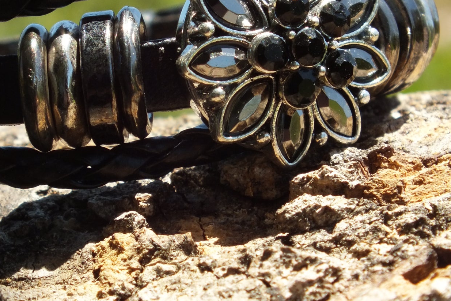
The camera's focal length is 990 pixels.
### What's the physical length of the metal spacer bead @ (x=100, y=78) (mm)? Use a full sentence.
The longest visible dimension of the metal spacer bead @ (x=100, y=78) is 14 mm.

### If you measured the silver bead @ (x=131, y=70) with a tape, what would you get along its longest side (mm)? Use a full sentence.
The real-world length of the silver bead @ (x=131, y=70) comes to approximately 14 mm.

### Let me check the distance from the silver bead @ (x=131, y=70) to the marquise-cut stone @ (x=220, y=61). I need it in mm. Reply in plain English.
Straight-line distance, the silver bead @ (x=131, y=70) to the marquise-cut stone @ (x=220, y=61): 9 mm.

### What gripper opening do I need for the metal spacer bead @ (x=100, y=78) (mm)? Use a full sentence.
The width across the metal spacer bead @ (x=100, y=78) works out to 3 mm.

